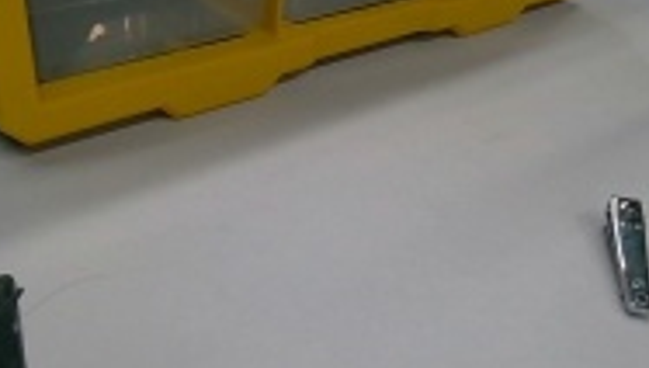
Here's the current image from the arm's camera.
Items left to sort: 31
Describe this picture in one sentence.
A pale surface holds part of a yellow-framed case with clear windows at the top, a small shiny metal object at the right edge, and a dark object at the lower left edge.
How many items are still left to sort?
31 items
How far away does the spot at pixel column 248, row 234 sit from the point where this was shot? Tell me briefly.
About 27.4 cm.
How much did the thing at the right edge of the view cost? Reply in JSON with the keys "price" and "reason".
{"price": null, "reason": "The photo does not show what it cost."}
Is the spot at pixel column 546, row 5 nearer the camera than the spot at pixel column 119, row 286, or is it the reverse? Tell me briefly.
The spot at pixel column 119, row 286 is closer to the camera.
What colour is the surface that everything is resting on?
The surface is a pale greyish white.
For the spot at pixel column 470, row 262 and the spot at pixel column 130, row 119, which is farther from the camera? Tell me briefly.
Farther: the spot at pixel column 130, row 119
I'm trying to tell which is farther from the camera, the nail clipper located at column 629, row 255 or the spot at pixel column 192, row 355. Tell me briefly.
That's the nail clipper located at column 629, row 255.
